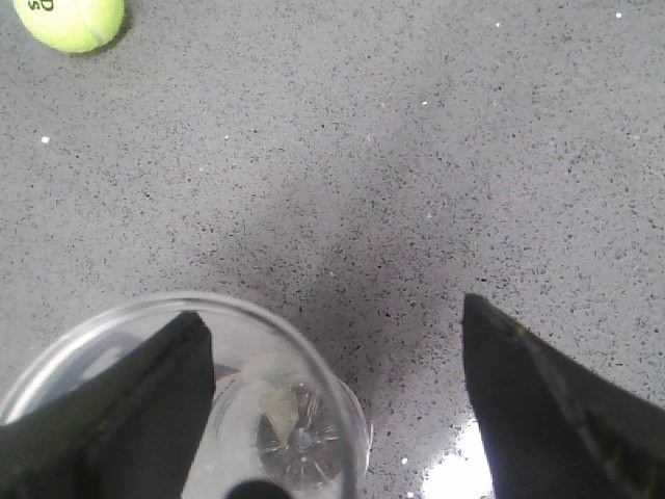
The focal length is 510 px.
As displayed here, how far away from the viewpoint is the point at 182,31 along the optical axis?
376 mm

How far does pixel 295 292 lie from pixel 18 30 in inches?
11.85

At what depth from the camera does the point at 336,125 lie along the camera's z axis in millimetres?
342

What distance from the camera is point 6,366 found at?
32.9cm

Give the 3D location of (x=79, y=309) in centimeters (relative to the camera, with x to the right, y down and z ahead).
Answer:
(-16.5, 5.4, 33.3)

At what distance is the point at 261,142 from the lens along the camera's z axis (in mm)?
346

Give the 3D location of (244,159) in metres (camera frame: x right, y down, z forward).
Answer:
(-0.060, -0.045, 0.344)

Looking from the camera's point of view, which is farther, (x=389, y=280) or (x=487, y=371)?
(x=389, y=280)

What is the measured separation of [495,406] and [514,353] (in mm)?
15

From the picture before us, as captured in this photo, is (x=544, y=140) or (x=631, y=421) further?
(x=544, y=140)

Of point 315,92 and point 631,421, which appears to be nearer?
point 631,421

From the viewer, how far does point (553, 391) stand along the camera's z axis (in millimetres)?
80

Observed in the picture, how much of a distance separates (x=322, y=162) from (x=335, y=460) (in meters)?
0.178

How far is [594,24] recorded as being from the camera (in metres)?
0.336

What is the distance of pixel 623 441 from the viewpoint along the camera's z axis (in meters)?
0.066

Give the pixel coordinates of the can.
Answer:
(282, 417)

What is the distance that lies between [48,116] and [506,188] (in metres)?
0.323

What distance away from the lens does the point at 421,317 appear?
304mm
